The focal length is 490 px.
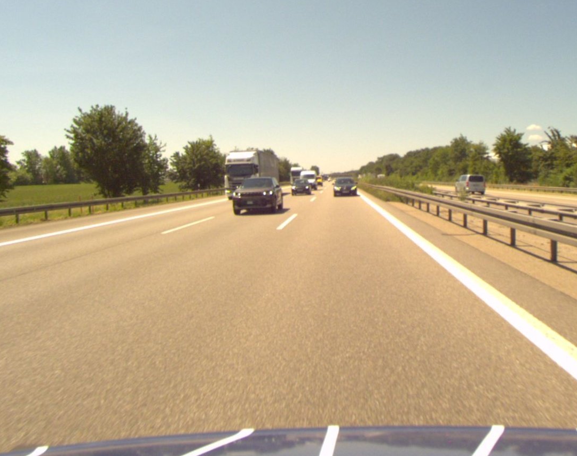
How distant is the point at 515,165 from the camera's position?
6920 cm

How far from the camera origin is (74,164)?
39.8 m

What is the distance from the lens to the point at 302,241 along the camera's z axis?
41.3 feet

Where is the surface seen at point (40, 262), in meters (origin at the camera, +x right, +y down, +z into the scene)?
(-5.36, 0.71, 11.42)

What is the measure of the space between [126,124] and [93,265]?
32438mm

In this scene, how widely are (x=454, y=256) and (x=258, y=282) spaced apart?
13.2ft

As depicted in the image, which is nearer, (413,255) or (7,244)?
(413,255)

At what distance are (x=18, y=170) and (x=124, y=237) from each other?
16.2 meters

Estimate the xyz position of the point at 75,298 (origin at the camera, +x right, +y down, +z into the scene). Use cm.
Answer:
(-309, 100, 768)

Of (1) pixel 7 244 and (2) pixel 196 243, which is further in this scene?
(1) pixel 7 244

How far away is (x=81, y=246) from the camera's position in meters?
13.8

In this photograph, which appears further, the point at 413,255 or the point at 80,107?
the point at 80,107

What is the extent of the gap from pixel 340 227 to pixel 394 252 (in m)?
5.49

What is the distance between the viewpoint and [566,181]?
165 feet

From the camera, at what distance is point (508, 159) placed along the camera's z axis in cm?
7037

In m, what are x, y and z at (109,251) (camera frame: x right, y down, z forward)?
(-4.30, 0.52, 12.52)

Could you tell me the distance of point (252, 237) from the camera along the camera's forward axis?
13.9 metres

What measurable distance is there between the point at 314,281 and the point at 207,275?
2.05 metres

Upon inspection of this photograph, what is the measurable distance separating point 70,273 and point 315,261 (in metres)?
4.69

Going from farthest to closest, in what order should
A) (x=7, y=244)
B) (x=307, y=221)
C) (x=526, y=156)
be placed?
(x=526, y=156) → (x=307, y=221) → (x=7, y=244)

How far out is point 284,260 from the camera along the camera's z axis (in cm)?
984

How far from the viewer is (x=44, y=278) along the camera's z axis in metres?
9.31

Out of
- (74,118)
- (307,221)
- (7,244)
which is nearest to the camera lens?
(7,244)
